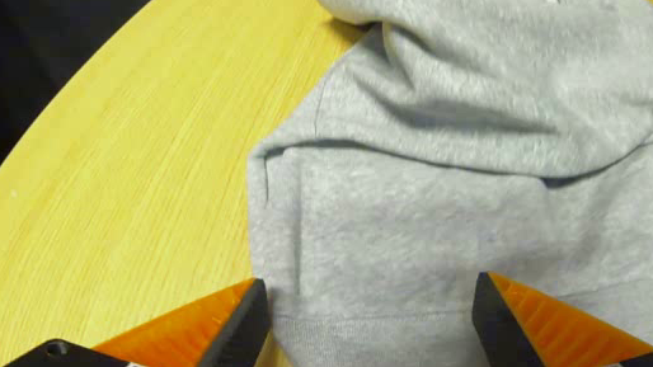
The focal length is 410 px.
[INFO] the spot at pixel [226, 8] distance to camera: 37 centimetres
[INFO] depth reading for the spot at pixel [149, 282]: 20 centimetres
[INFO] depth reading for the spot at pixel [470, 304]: 17 centimetres
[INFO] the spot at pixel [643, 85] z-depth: 19 centimetres
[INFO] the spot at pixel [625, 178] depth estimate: 18 centimetres
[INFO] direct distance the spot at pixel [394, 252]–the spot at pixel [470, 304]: 5 centimetres
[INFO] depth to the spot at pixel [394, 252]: 19 centimetres
